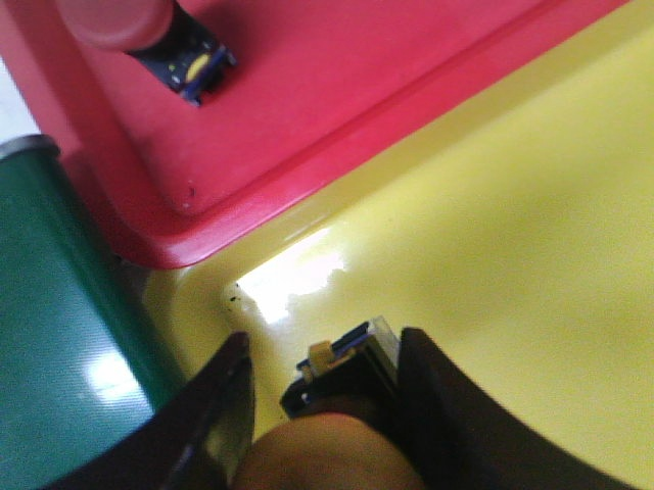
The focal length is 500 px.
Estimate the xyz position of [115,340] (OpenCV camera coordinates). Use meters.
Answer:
(-0.072, 0.037, 0.176)

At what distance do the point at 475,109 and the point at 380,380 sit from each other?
139 millimetres

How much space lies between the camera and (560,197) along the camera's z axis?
223 mm

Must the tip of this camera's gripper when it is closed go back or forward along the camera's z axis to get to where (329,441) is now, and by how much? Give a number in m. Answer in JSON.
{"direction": "back", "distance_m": 0.034}

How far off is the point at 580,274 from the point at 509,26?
0.111 metres

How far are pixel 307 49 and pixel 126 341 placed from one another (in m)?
0.153

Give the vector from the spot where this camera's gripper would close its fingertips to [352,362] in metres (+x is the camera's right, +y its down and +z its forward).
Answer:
(0.003, -0.003, -0.004)

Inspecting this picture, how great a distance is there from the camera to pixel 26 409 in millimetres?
176

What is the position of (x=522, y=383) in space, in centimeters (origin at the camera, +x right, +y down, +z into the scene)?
(8.8, 6.7, 22.4)

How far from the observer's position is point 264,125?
0.240 m

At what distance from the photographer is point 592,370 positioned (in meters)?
0.221

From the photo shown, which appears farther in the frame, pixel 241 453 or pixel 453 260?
pixel 453 260

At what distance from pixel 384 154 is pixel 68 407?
0.149 meters

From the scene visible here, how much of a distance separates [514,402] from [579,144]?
118 millimetres

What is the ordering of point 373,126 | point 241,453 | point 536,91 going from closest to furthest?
point 241,453 → point 373,126 → point 536,91

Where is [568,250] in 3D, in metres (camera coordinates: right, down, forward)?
(0.107, 0.008, 0.222)

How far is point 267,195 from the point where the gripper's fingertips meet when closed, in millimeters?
107

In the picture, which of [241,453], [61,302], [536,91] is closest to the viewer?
[241,453]

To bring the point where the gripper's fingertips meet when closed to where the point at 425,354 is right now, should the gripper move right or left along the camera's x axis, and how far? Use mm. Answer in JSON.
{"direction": "right", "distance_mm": 17}

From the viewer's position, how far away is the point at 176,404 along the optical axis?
83 millimetres

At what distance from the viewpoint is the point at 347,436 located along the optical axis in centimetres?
8.4

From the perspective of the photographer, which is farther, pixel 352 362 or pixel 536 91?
pixel 536 91

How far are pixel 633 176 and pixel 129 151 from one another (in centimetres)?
22.9

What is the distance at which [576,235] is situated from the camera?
222 millimetres

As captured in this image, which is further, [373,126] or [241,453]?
[373,126]

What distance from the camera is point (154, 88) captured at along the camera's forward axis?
247 mm

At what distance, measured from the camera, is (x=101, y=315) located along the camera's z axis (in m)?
0.177
